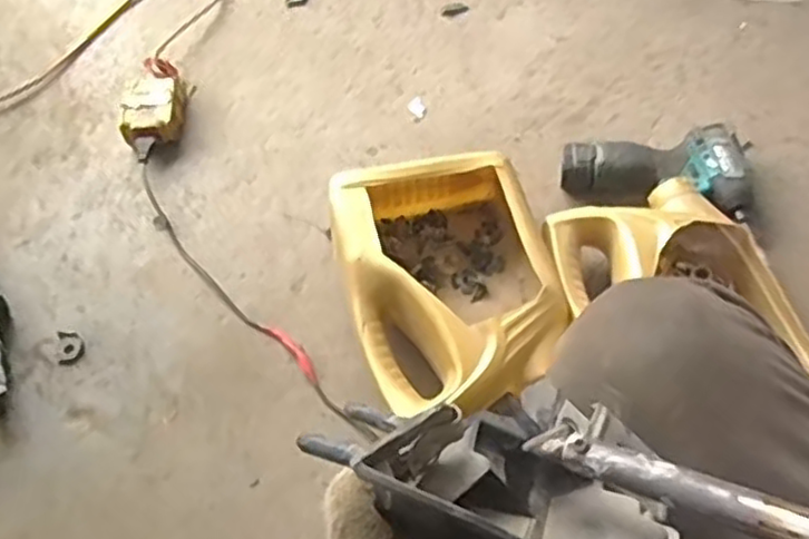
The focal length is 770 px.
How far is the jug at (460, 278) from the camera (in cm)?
80.0
